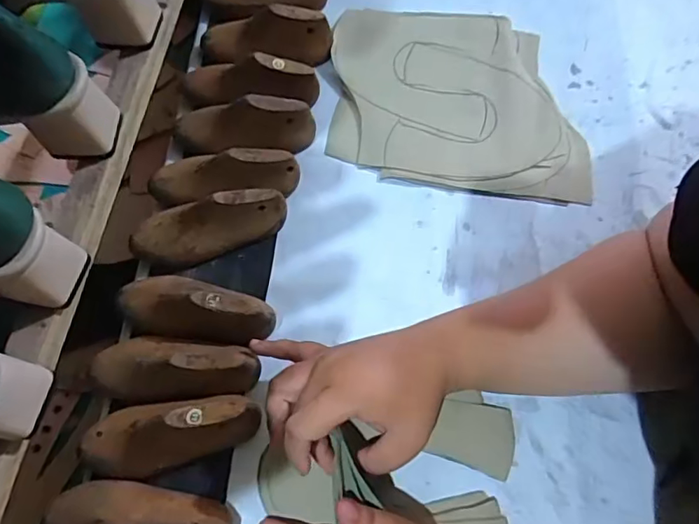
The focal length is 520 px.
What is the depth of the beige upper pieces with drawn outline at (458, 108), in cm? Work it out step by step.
Edge pixels: (324, 152), (590, 152)
Physical size ≈ 27.4 cm
Size in pixels = 590 - 324 = 266 px
Depth = focal length × physical size / size in pixels = 520 × 27.4 / 266 = 53.6 cm
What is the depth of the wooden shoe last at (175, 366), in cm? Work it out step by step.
Edge pixels: (90, 374), (259, 360)
Physical size ≈ 13.4 cm
Size in pixels = √((259 - 90)² + (374 - 360)²) = 170 px
Depth = focal length × physical size / size in pixels = 520 × 13.4 / 170 = 41.0 cm
